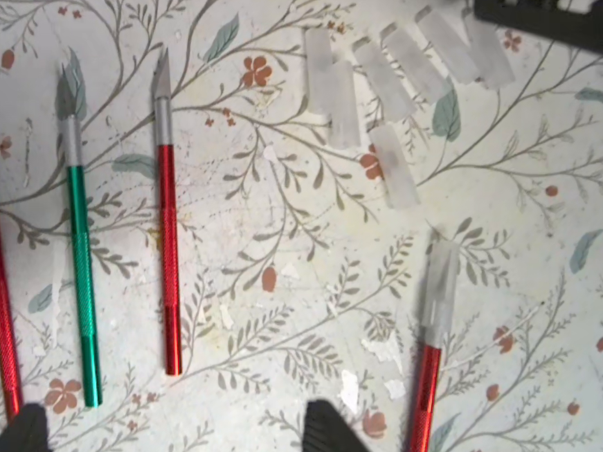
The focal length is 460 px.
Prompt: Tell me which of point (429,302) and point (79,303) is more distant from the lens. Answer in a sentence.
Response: When point (429,302) and point (79,303) are compared by camera distance, the farther is point (429,302).

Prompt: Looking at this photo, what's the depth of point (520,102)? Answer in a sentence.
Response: The distance from the camera to point (520,102) comes out to 29.3 cm.

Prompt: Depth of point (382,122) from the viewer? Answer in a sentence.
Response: In this image, the depth of point (382,122) is roughly 25.6 cm.

